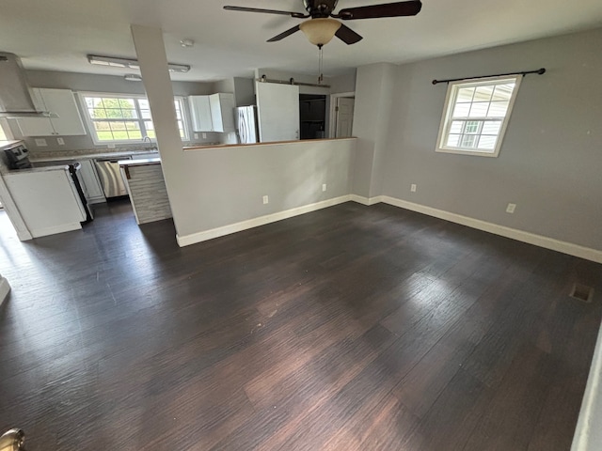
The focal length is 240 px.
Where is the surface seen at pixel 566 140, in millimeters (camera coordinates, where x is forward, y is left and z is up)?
(2771, -3011, 965)

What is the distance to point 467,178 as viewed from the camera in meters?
3.66

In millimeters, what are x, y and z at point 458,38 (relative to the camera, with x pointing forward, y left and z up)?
(2715, -1749, 2083)

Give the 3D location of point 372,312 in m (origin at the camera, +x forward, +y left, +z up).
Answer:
(2.07, -0.60, -0.74)

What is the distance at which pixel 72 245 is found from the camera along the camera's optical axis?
128 inches

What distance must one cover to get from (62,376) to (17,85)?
417 centimetres

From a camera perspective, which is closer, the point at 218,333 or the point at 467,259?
the point at 218,333

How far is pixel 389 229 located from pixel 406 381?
7.92ft

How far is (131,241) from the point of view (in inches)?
132

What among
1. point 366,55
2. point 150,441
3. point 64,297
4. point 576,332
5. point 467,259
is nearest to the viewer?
point 150,441

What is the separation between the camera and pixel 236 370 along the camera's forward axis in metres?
1.60

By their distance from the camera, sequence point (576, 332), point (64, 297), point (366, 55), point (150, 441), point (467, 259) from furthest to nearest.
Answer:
point (366, 55)
point (467, 259)
point (64, 297)
point (576, 332)
point (150, 441)

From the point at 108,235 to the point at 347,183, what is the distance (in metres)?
4.04

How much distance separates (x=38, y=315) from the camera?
208cm

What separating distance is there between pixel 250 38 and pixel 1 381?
358 centimetres

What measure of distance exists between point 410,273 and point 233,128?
4932 millimetres

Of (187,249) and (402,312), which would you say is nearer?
(402,312)

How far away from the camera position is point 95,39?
2.75 meters

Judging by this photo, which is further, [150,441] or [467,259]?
[467,259]

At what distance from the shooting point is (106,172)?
4707 millimetres

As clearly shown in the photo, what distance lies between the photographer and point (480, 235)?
3.46 m

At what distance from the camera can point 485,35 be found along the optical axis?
8.58 feet

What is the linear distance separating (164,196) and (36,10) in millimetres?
2447
